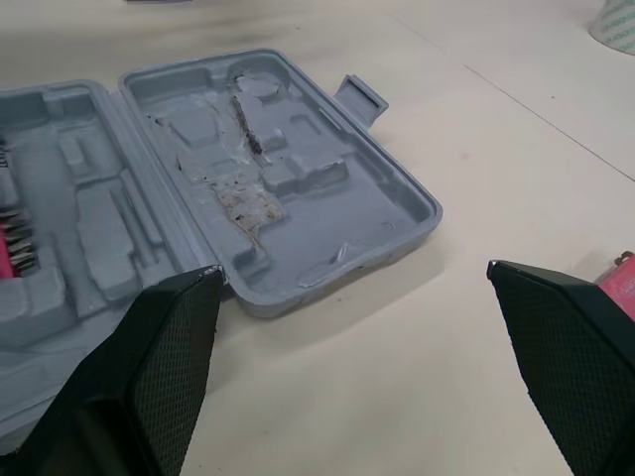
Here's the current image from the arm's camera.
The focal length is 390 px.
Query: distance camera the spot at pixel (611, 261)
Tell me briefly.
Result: From the lens, the spot at pixel (611, 261) is about 9.3 in away.
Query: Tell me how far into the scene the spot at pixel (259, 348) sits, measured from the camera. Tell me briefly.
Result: Relative to the camera, the spot at pixel (259, 348) sits at a depth of 6.8 in.
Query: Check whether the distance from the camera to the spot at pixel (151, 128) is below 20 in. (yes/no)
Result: Yes
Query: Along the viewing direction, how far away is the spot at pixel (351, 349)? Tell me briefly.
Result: The camera sees the spot at pixel (351, 349) at a depth of 7.0 in.
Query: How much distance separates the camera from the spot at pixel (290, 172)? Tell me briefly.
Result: The spot at pixel (290, 172) lies at roughly 9.0 in from the camera.
